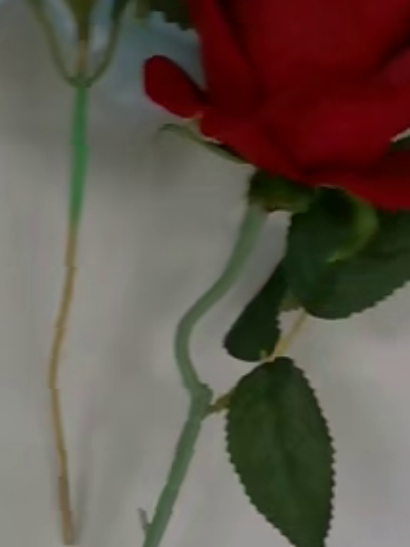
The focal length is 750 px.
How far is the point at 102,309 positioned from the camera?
0.28 m

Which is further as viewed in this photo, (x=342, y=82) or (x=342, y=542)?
(x=342, y=542)

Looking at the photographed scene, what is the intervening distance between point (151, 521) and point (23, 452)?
5.8 cm

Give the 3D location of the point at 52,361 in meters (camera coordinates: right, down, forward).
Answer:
(-0.059, 0.034, 0.285)

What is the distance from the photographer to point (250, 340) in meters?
0.26

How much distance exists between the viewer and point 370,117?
17.9 centimetres

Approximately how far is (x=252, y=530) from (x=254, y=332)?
8.8cm

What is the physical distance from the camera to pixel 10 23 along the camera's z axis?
9.84 inches

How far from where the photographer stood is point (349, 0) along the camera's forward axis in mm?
174

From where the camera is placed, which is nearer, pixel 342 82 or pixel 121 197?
pixel 342 82

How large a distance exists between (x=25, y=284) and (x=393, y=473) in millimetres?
150

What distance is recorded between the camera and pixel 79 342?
28.1 centimetres

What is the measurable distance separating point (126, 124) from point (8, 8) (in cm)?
5.7

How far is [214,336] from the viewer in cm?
27.1

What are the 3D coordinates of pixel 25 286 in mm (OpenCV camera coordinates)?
(-68, 5, 278)

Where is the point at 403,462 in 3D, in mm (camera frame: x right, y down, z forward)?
(69, 66, 274)

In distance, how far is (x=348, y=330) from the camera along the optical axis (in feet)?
0.86

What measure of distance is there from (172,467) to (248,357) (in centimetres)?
6.1

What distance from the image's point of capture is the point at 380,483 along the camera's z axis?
278 mm

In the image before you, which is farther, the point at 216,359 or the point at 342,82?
the point at 216,359

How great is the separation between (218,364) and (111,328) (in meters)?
0.04
